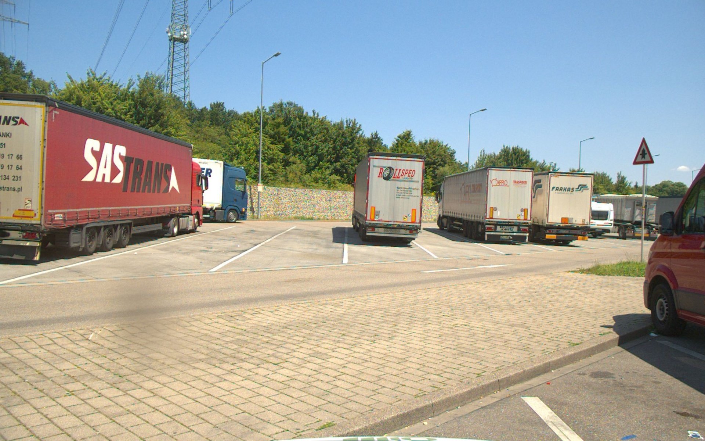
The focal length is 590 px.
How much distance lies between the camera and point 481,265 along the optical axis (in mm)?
18614

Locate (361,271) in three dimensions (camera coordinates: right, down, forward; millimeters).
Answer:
(93, 1408, 16213)

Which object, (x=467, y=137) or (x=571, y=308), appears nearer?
(x=571, y=308)

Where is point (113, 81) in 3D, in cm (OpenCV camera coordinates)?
(-1838, -966, 4449)

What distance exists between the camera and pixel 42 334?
6.38 meters

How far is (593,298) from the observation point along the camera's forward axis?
415 inches

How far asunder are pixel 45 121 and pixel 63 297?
614 centimetres

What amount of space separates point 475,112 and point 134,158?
53.5 m

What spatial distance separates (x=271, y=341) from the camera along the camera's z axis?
21.3 feet

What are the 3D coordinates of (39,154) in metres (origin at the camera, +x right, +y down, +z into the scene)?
(-7.83, -1.45, 14.57)

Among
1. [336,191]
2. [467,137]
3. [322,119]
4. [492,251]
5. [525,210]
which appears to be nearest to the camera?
[492,251]

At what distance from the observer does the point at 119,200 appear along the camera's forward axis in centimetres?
1938

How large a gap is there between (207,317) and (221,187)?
111 feet

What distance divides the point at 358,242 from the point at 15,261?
50.7 feet

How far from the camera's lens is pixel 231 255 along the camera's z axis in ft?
64.4

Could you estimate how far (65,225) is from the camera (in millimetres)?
15786

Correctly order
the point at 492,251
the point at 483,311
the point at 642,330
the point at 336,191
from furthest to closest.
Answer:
the point at 336,191
the point at 492,251
the point at 483,311
the point at 642,330

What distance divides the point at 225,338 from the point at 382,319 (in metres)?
2.25

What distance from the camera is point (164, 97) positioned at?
146 ft

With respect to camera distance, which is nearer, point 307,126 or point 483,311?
point 483,311

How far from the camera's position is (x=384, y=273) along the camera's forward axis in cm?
1544

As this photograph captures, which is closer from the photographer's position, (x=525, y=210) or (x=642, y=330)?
(x=642, y=330)

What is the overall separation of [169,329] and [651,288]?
6.65 meters
